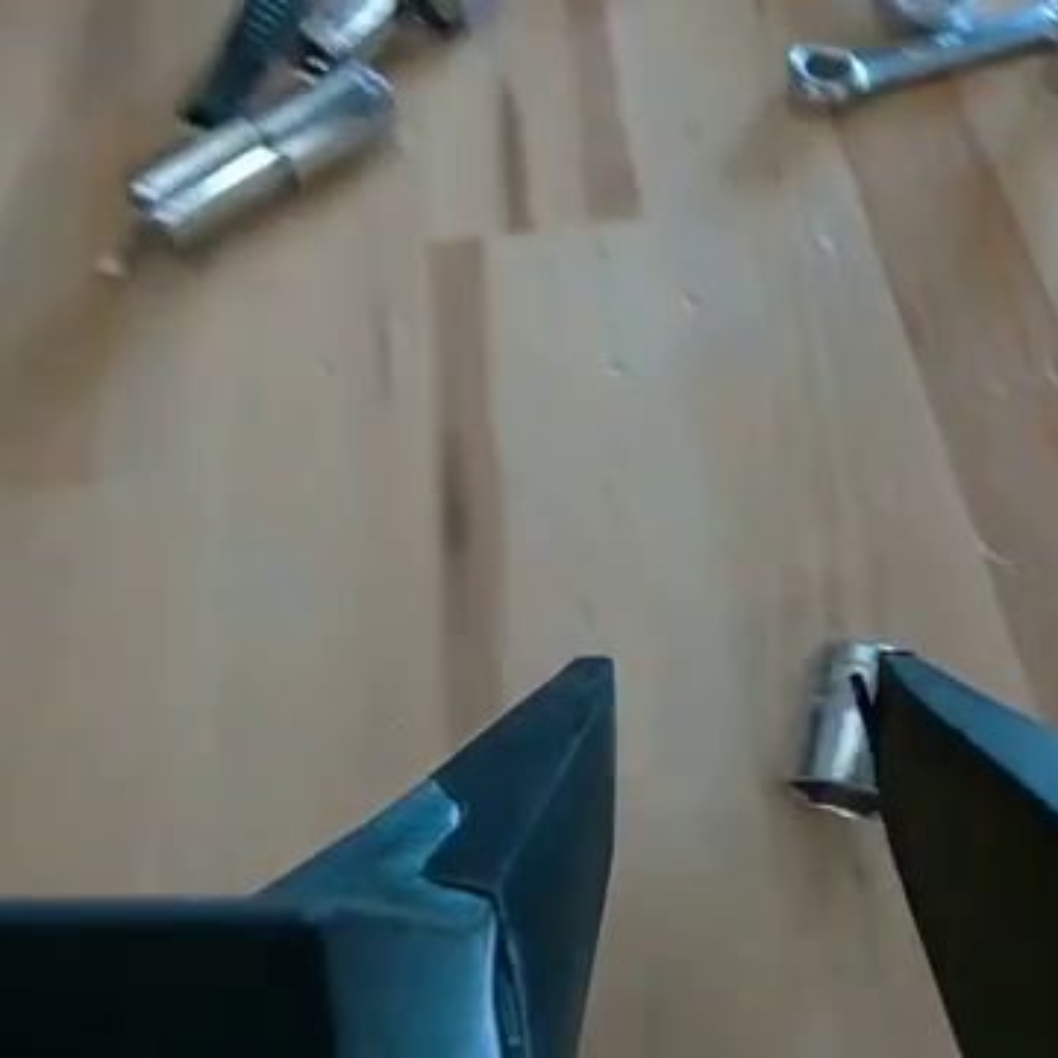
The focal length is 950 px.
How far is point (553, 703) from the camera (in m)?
0.09
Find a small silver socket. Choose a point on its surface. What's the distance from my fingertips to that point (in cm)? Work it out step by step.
Where the fingertips would meet: pixel (754, 696), depth ~ 10.9 cm
Small silver socket: pixel (839, 730), depth ~ 13.9 cm
Ahead = object depth - fingertip depth = 13.9 - 10.9 = 3.0 cm
Right of the fingertips ~ 1.5 cm
Down from the fingertips ~ 1.0 cm
Distance = sqrt(ahead**2 + right**2 + down**2) = sqrt(3.0**2 + 1.5**2 + 1.0**2) = 3.5 cm
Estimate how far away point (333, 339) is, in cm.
17.9
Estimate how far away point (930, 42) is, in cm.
21.7
